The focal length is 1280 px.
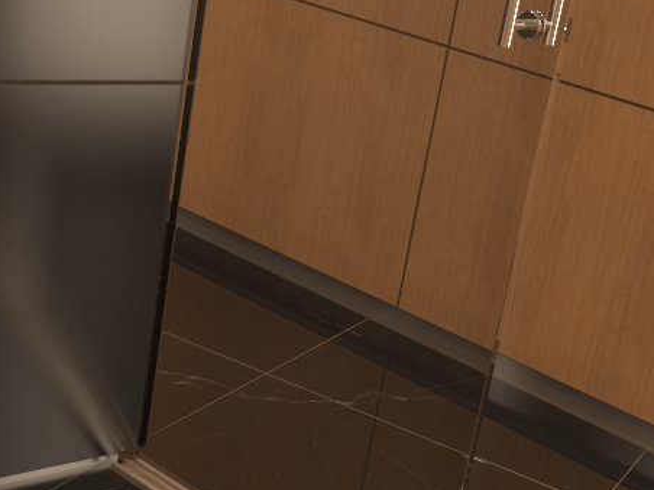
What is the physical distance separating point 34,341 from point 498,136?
1117 mm

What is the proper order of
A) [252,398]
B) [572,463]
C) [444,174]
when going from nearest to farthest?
[444,174]
[252,398]
[572,463]

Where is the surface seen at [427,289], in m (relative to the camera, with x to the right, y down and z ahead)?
(0.19, 0.08, 2.38)

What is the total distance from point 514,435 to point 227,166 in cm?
130

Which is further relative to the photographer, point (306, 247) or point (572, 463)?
point (572, 463)

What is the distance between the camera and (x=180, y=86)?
8.95 ft

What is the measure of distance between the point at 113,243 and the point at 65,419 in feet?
1.37

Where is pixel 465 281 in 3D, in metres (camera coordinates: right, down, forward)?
(0.25, 0.07, 2.32)

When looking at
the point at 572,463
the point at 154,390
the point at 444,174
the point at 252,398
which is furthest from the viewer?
the point at 572,463

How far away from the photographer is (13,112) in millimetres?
2513

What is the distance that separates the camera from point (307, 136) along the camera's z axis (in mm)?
2518

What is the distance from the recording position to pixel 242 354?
8.96ft

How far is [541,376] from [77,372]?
150cm

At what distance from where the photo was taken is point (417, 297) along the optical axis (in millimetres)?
2398

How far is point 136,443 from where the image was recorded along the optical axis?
301 centimetres

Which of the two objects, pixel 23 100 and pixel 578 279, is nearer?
pixel 23 100

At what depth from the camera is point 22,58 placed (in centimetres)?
248

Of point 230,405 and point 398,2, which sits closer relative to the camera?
point 398,2

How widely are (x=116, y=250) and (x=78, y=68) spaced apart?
0.42 metres

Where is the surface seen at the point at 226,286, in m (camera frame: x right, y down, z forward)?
(-0.21, 0.09, 2.73)

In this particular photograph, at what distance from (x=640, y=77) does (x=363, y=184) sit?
1222 millimetres

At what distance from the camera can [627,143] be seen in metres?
3.40

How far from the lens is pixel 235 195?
105 inches
